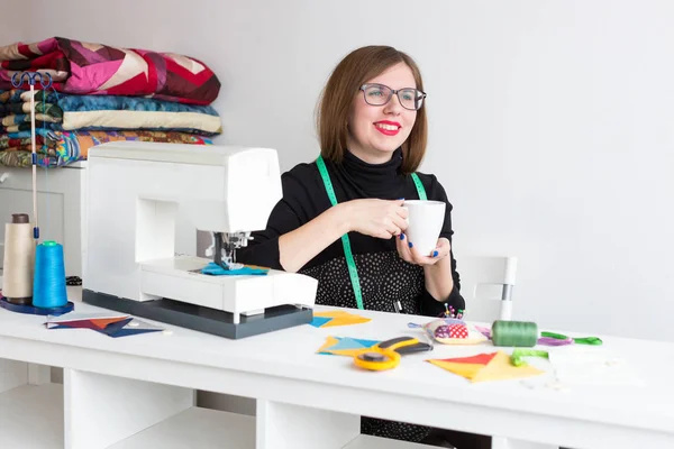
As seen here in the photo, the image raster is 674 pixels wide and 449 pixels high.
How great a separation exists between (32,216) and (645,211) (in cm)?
197

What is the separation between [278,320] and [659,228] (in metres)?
1.48

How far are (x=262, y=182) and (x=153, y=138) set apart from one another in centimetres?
154

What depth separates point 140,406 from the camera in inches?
63.7

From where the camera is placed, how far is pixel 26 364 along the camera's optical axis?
6.44ft

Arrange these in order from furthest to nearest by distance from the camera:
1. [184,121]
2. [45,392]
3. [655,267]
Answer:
[184,121] → [655,267] → [45,392]

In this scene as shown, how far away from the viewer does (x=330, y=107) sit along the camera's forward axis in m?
2.13

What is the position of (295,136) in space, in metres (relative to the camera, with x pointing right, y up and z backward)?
(-0.15, 0.32, -2.95)

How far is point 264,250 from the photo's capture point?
187cm

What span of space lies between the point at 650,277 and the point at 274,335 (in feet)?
4.91

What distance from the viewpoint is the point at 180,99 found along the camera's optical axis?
2.95 meters

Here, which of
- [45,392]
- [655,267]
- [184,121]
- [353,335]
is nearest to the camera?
[353,335]

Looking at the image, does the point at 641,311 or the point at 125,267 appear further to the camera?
the point at 641,311

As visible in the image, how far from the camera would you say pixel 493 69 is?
260 centimetres

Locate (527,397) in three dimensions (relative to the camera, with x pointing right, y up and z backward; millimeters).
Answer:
(260, -237, -1113)

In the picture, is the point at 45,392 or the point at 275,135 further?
the point at 275,135

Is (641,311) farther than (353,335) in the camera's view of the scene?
Yes

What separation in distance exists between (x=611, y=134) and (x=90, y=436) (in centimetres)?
175

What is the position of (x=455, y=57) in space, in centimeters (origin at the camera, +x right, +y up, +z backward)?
(39, 54, -265)

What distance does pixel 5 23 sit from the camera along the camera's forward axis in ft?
11.0

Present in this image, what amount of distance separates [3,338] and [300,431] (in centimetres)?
59

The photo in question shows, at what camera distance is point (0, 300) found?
5.48 feet

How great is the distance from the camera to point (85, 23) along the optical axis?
129 inches
